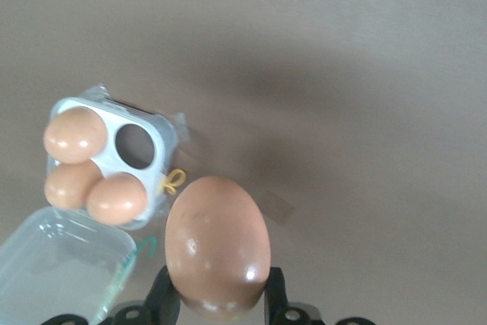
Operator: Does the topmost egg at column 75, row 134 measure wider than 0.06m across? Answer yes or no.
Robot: no
